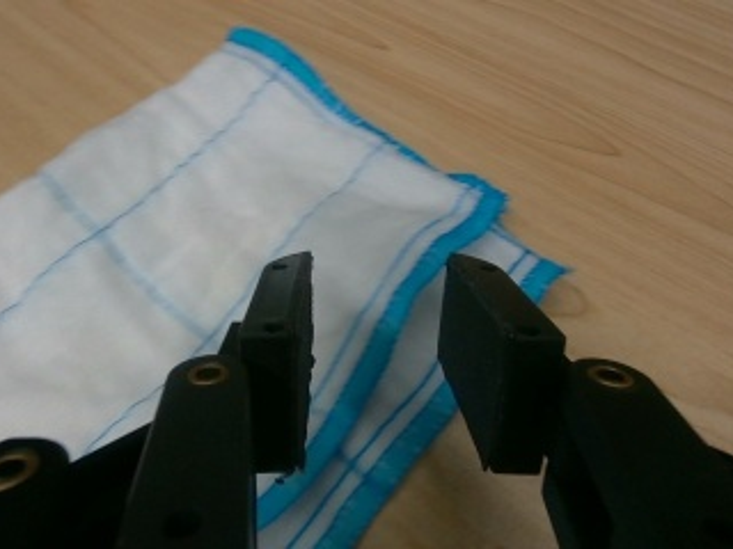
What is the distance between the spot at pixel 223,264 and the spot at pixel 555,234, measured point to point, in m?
0.106 m
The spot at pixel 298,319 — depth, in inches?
3.2 in
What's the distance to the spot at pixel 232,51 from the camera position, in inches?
8.0 in
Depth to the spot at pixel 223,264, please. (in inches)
6.0 in
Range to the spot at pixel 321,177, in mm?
172 mm
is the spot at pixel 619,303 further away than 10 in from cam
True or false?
false
